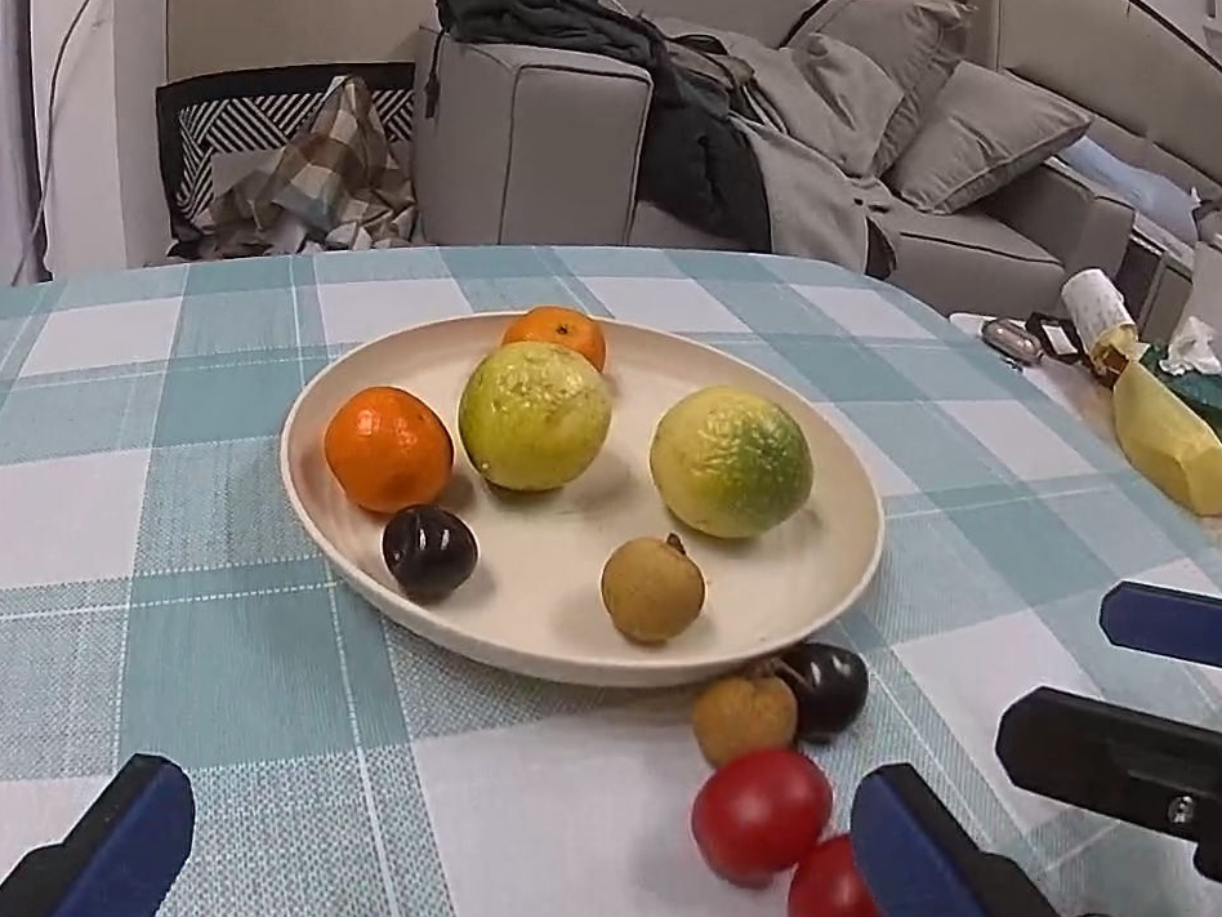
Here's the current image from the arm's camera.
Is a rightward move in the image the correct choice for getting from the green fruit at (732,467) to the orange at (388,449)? no
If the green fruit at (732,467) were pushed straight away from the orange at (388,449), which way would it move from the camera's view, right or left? right
